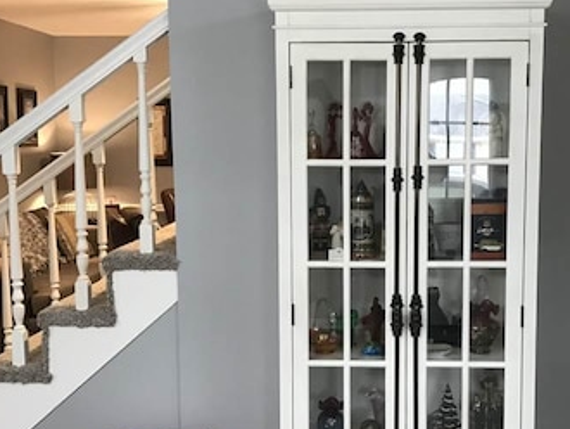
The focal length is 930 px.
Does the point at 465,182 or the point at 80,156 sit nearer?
the point at 465,182

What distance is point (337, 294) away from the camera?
2.73m

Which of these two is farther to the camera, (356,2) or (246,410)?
(246,410)

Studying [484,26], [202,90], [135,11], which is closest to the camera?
[484,26]

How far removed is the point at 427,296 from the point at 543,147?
25.8 inches

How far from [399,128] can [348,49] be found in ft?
0.87

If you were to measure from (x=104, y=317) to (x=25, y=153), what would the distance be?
503 centimetres

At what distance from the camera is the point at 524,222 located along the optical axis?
8.46 ft

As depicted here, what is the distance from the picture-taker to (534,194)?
257cm

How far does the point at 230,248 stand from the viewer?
306 cm

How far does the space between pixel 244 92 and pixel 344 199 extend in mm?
565

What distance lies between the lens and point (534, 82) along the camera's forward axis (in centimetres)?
254

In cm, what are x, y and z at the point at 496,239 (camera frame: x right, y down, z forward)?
(61, 7, 262)

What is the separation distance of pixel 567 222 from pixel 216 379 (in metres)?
1.26

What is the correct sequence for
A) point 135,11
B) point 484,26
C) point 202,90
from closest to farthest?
point 484,26
point 202,90
point 135,11

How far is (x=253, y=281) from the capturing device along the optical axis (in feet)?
10.0

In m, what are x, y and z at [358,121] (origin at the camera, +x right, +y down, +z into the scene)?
(0.21, -0.26, 2.66)

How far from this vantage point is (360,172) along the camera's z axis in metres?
2.67

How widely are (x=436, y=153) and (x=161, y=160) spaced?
19.9ft

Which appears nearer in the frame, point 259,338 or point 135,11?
point 259,338

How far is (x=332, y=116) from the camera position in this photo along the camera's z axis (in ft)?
8.78

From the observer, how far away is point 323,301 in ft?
9.00

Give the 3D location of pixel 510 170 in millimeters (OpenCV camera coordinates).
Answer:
(635, -124, 2579)
